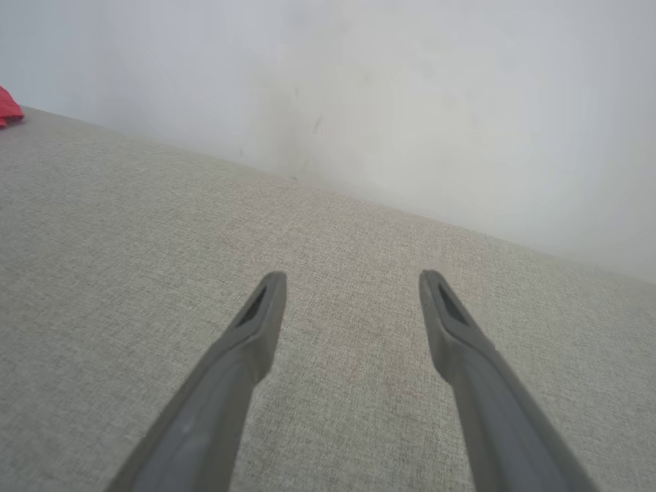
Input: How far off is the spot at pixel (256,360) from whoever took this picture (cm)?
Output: 8.3 centimetres
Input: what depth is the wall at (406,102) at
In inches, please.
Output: 15.4 inches
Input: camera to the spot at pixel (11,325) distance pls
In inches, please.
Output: 6.1 inches
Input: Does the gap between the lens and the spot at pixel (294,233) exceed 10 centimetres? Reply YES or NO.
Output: YES
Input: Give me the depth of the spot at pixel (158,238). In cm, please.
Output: 21.3 centimetres
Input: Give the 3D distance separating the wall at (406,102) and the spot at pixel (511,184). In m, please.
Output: 0.166 metres
